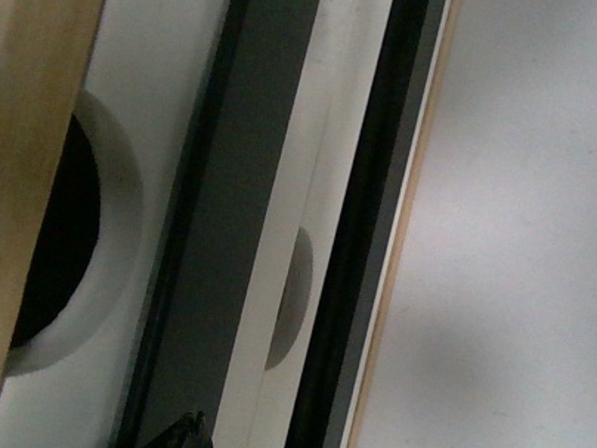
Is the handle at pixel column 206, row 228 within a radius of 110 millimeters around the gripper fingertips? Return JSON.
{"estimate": true}
